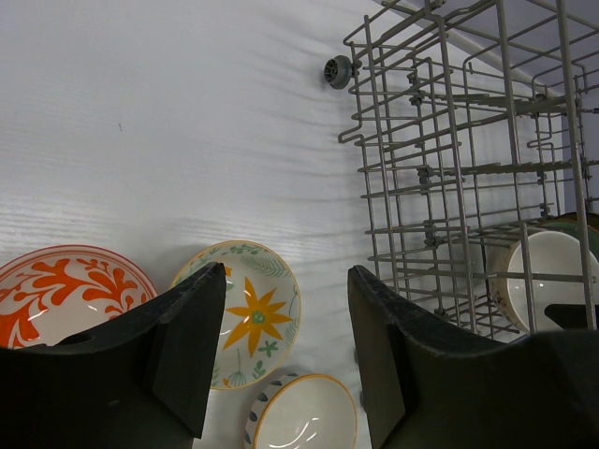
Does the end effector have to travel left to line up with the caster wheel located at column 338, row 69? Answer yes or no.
no
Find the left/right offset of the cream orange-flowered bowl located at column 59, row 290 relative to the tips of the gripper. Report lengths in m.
0.17 to the left
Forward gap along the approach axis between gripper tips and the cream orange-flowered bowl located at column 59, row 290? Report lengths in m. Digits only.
0.05
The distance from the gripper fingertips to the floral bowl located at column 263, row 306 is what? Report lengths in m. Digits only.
0.21
